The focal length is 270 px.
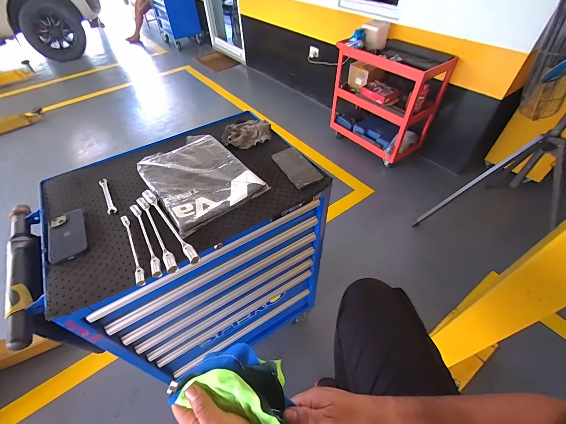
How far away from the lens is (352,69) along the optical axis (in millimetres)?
2200

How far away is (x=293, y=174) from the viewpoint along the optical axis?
0.725m

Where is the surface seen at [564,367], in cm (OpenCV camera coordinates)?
(124.3, 69.2, 122.6)

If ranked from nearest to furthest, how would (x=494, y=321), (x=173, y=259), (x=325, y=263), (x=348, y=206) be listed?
(x=173, y=259)
(x=494, y=321)
(x=348, y=206)
(x=325, y=263)

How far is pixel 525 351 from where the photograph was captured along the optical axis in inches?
49.80

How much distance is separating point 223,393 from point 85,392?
4.372ft

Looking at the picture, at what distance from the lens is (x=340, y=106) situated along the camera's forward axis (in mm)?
2495

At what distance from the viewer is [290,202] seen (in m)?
0.663

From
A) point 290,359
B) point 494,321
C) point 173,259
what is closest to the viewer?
point 173,259

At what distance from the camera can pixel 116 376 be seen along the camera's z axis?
3.827 feet

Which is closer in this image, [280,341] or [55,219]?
[55,219]

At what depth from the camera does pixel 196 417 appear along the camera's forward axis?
0.291 meters

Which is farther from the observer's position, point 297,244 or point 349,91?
point 349,91

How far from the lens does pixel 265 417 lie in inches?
11.56

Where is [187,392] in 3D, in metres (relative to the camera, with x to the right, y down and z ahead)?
(-0.111, 0.210, 0.302)

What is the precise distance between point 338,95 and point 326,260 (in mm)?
1388

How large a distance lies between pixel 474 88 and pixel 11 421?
3.069m

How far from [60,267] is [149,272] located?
199 millimetres

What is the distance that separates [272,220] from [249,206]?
0.066 meters

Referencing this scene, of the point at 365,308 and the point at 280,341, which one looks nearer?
the point at 365,308

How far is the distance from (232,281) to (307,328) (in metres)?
0.662

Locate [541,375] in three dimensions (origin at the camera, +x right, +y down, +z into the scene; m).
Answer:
(1.147, 0.731, 1.227)

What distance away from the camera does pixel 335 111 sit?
98.17 inches
